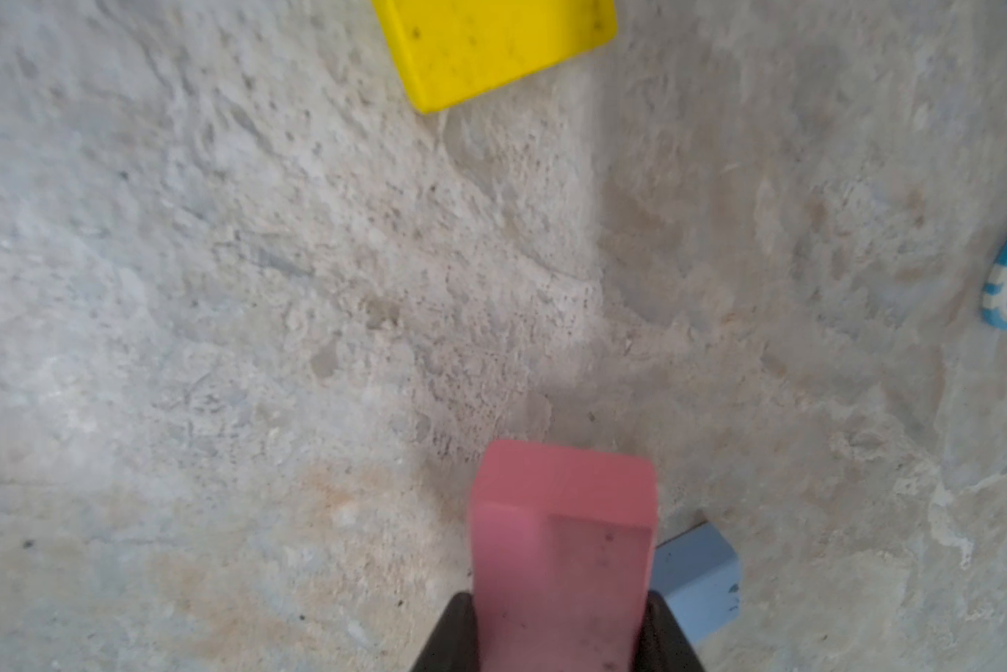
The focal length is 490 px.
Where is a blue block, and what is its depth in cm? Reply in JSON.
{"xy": [695, 578], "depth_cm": 13.9}
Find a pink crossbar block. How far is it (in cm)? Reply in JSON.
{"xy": [563, 514], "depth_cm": 7.3}
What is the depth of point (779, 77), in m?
0.101
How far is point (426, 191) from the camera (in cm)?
8.5
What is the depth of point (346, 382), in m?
0.094
